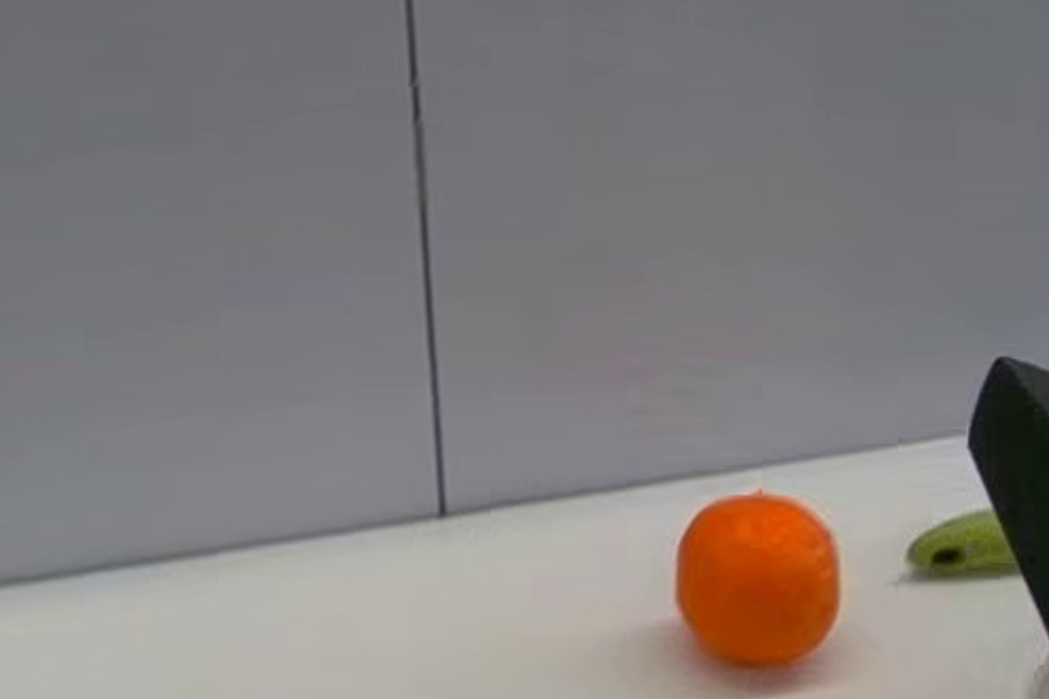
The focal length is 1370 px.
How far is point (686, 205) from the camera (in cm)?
72.9
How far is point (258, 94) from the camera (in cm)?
66.4
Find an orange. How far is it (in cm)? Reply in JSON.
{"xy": [754, 553], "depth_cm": 59.9}
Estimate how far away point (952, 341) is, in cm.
79.7
